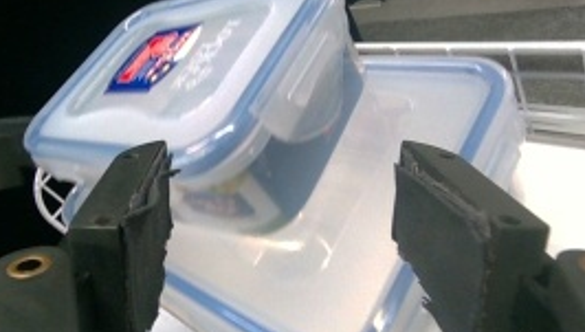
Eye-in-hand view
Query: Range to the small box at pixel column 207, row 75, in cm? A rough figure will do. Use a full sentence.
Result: The depth of the small box at pixel column 207, row 75 is 15 centimetres.
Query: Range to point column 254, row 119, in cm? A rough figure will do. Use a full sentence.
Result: The depth of point column 254, row 119 is 14 centimetres.
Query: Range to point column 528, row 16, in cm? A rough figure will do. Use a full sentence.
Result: The depth of point column 528, row 16 is 145 centimetres.
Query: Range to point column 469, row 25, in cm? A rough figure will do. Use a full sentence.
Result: The depth of point column 469, row 25 is 155 centimetres.
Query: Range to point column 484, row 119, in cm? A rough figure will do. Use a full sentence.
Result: The depth of point column 484, row 119 is 16 centimetres.
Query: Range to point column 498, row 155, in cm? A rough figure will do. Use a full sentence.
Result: The depth of point column 498, row 155 is 16 centimetres.
